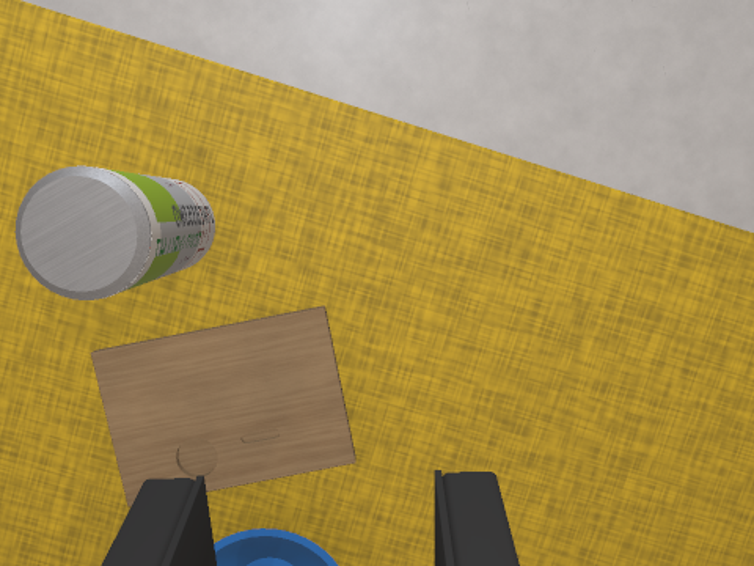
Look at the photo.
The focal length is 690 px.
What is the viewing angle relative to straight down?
7 deg

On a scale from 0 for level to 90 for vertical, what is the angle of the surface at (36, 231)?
0 deg

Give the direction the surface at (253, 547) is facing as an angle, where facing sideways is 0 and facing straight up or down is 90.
49 deg

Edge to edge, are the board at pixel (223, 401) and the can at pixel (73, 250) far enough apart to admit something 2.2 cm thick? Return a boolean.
True

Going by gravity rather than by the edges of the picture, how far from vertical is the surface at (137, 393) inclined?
90 deg

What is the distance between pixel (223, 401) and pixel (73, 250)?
16.1 cm

